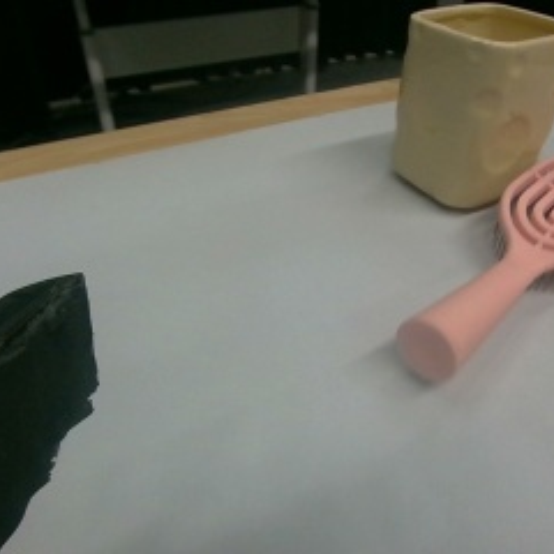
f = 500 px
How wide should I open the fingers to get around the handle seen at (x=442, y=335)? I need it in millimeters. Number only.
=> 25
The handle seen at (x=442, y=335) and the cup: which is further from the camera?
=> cup
